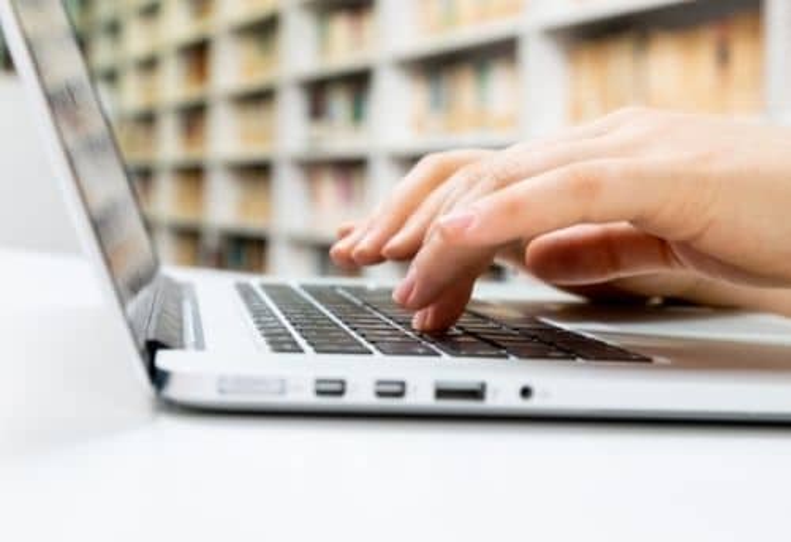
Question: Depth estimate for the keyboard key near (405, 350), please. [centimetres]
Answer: 37.5

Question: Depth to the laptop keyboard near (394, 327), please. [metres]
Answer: 0.421

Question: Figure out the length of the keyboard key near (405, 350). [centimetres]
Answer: 1.6

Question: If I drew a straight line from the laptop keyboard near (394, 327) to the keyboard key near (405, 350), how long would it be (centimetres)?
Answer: 4.6

